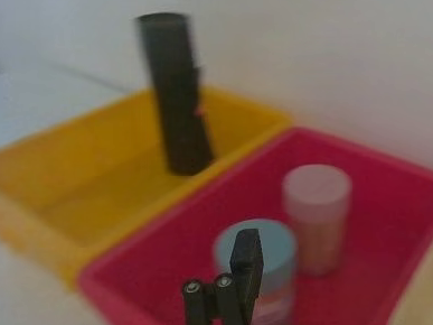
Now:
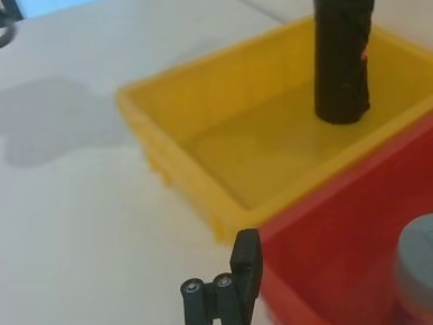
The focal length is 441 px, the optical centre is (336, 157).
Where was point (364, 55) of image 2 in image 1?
[197, 111]
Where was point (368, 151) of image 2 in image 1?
[200, 185]
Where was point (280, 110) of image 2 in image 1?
[133, 170]
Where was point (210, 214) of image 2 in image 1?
[57, 263]
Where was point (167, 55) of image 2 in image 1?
[16, 136]
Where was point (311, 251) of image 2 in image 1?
[156, 278]
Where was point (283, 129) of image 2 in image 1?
[136, 186]
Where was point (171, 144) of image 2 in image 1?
[13, 205]
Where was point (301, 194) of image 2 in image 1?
[138, 226]
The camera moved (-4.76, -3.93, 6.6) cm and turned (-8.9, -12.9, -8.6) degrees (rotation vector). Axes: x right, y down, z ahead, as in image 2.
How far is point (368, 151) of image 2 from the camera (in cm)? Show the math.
In image 1: (200, 185)
Lens distortion: small
Without the rotation = (200, 185) rotated by (8.9, 12.9, 8.6) degrees = (305, 104)
Parallax in x = 305 - 368 = -63 px
Pixels from centre = 305 - 336 = -31 px
Depth = (focal length × move right - pixels from centre × move ahead) / parallax = (441 × (-4.76) - (-31) × 6.6) / (-63) = (-2099.16 - (-204.6)) / (-63) = -1894.56 / (-63) = 30.1 cm
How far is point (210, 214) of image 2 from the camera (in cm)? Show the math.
In image 1: (57, 263)
Lens distortion: small
Without the rotation = (57, 263) rotated by (8.9, 12.9, 8.6) degrees = (178, 155)
Parallax in y = 155 - 214 = -59 px
Pixels from centre = 155 - 157 = -2 px
Depth = (focal length × move down - pixels from centre × move ahead) / parallax = (441 × (-3.93) - (-2) × 6.6) / (-59) = (-1733.13 - (-13.2)) / (-59) = -1719.93 / (-59) = 29.2 cm
